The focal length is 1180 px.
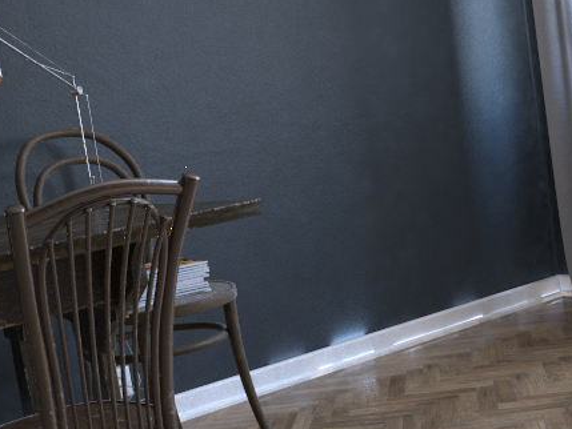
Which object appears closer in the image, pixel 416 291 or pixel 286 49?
pixel 286 49

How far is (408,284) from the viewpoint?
13.7 feet

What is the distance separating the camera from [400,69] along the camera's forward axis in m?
4.17

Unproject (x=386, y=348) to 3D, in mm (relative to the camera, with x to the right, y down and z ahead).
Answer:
(344, 462, 4057)

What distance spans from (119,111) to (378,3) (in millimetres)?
1102

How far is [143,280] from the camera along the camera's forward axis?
2.25 metres

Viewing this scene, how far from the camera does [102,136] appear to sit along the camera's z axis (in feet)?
10.9

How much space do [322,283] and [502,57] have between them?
3.93 ft

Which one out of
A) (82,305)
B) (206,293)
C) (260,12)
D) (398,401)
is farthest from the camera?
(260,12)

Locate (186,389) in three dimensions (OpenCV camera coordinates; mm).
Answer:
(-307, 537, 3593)

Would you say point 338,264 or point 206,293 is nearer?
point 206,293

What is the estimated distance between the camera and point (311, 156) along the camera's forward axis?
12.8 feet

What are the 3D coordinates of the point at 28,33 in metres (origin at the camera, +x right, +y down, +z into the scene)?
(-0.72, -0.50, 3.31)

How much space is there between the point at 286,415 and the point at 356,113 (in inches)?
44.5

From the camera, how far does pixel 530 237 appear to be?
4.56 m

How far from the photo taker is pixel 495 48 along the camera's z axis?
446 centimetres

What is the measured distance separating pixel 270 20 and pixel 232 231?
0.69 meters

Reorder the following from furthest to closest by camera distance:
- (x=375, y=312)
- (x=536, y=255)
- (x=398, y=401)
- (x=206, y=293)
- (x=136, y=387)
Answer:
1. (x=536, y=255)
2. (x=375, y=312)
3. (x=398, y=401)
4. (x=206, y=293)
5. (x=136, y=387)

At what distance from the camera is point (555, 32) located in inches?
168

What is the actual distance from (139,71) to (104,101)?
153mm

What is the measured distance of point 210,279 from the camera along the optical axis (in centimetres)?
366

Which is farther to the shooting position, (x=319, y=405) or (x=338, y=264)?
(x=338, y=264)

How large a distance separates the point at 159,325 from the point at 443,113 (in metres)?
2.58
